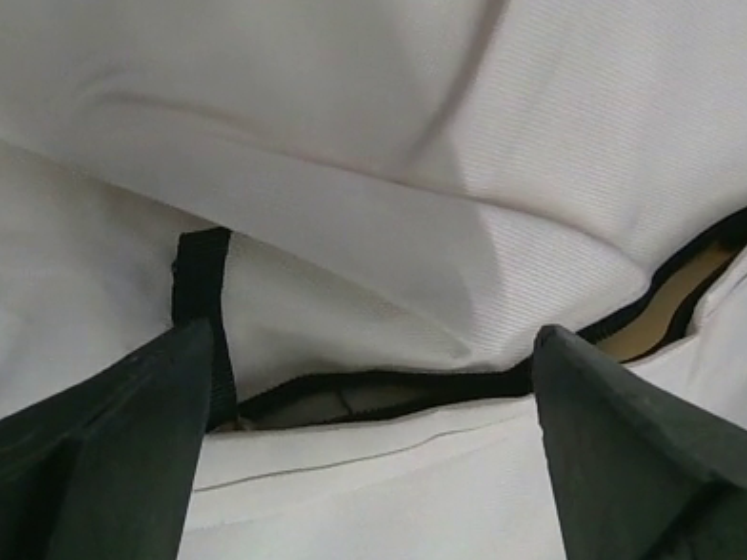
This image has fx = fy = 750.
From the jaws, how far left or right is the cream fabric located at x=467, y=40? Right 1.9 cm
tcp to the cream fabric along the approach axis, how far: Approximately 4.7 cm
